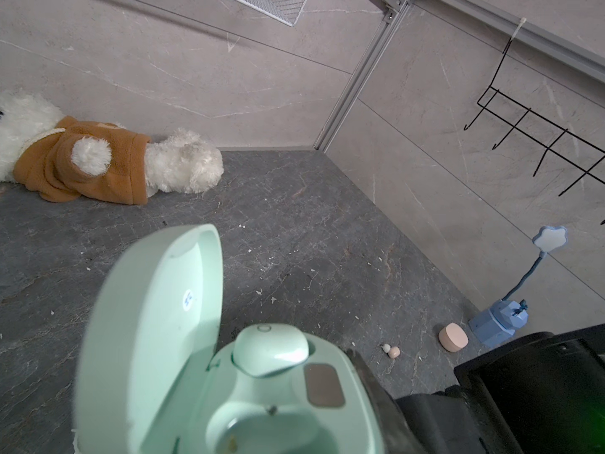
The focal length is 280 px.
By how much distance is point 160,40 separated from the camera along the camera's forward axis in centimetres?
43.4

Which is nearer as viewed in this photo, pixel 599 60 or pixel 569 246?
pixel 599 60

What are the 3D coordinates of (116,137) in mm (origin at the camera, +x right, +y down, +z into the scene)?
(-247, -111, 352)

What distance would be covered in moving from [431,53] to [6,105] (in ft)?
2.802

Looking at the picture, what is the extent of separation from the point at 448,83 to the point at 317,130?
37.6 cm

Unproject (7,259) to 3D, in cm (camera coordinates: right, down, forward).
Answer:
(-32.6, 3.3, 29.1)

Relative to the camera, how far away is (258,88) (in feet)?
2.081

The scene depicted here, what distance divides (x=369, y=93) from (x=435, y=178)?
1.001 feet

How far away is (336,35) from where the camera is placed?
68.2 centimetres

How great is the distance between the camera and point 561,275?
665 millimetres

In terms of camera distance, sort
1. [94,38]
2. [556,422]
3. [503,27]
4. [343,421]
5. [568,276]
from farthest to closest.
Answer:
[568,276], [503,27], [94,38], [556,422], [343,421]

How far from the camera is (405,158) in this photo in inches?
32.60

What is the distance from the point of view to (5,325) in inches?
10.15

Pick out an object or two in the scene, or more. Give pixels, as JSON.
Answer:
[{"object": "open mint case", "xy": [161, 321]}]

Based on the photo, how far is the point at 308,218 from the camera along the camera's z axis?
62.9 cm

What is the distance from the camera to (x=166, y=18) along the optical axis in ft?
1.375

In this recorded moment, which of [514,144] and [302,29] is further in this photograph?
[514,144]

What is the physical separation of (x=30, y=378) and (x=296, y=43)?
681 mm
